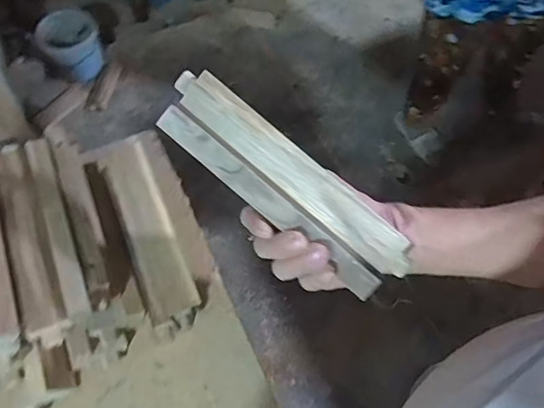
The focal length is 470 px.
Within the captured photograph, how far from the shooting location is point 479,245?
41.0cm

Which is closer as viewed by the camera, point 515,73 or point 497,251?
point 497,251

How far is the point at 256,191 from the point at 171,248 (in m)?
0.173

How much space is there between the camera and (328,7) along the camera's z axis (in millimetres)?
2053

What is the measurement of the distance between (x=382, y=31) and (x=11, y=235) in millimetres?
1993

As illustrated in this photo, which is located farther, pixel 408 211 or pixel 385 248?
pixel 408 211

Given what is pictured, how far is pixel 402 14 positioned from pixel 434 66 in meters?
0.901

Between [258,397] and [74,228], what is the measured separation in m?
0.266

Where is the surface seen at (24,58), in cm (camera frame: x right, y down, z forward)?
(-84.9, -50.0, 163.1)

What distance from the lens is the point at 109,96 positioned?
1.726 meters

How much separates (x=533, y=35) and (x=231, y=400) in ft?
4.108

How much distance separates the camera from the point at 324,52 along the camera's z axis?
1869mm

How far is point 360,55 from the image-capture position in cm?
180.5

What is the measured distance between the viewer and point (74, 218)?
0.499 meters

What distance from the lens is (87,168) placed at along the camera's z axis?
22.91 inches

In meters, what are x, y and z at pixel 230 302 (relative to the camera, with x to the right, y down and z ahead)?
(-0.049, 0.117, 0.562)

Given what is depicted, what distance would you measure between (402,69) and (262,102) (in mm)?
553

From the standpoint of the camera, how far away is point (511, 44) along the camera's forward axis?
1.324 m

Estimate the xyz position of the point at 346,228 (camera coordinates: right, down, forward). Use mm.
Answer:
(60, 20, 380)

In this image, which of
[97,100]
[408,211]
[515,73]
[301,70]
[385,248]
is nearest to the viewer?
[385,248]

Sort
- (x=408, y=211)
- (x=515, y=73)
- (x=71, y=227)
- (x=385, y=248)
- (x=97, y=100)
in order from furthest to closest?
(x=97, y=100), (x=515, y=73), (x=71, y=227), (x=408, y=211), (x=385, y=248)

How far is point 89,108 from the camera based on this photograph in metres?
1.701
